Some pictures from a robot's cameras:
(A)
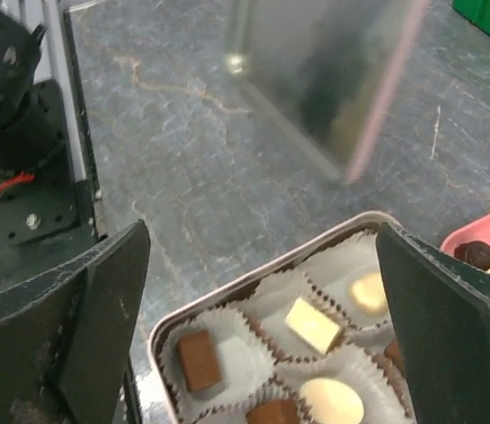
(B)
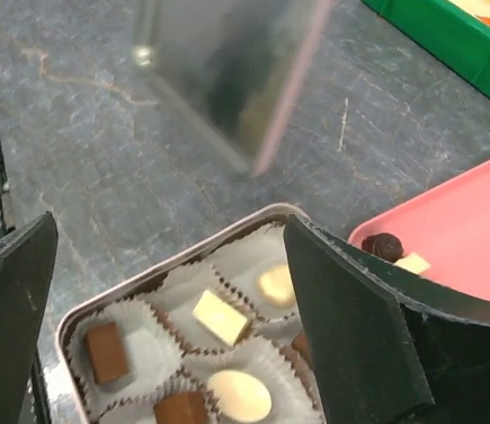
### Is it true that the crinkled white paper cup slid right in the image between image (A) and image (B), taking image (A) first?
no

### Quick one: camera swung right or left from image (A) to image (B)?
right

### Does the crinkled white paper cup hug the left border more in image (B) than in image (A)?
yes

